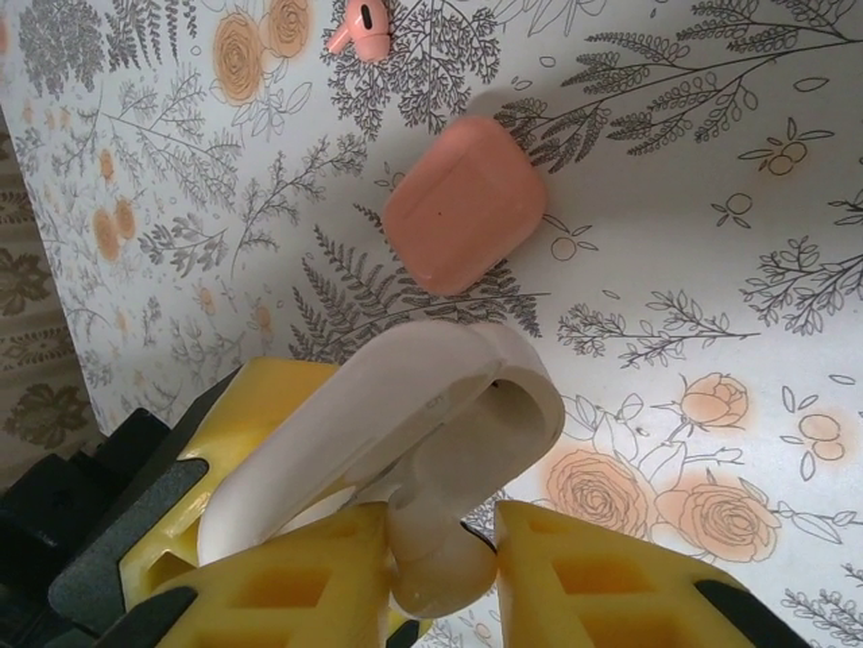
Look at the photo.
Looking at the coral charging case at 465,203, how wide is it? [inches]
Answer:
2.2 in.
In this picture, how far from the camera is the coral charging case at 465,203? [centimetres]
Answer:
16.8 cm.
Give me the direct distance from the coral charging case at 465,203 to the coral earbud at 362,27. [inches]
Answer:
3.1 in.
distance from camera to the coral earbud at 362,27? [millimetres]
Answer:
187 mm.
